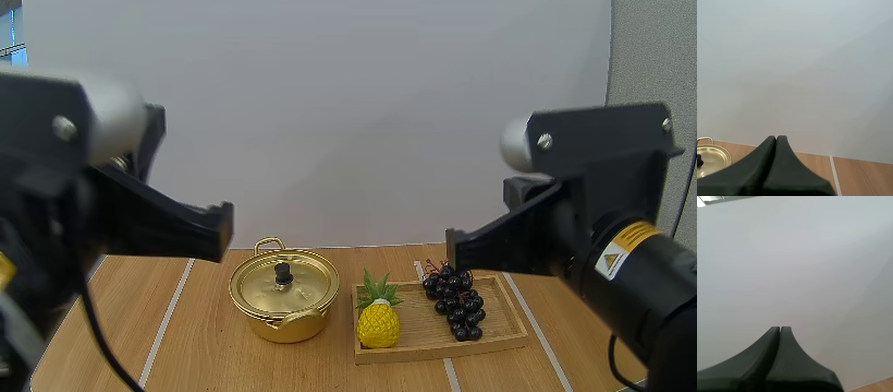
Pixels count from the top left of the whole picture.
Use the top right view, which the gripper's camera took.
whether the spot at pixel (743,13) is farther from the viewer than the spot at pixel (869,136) No
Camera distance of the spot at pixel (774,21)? 458 mm
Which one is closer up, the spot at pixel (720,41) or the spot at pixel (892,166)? The spot at pixel (720,41)
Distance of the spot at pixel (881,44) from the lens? 463 mm
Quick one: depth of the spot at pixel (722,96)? 555 mm
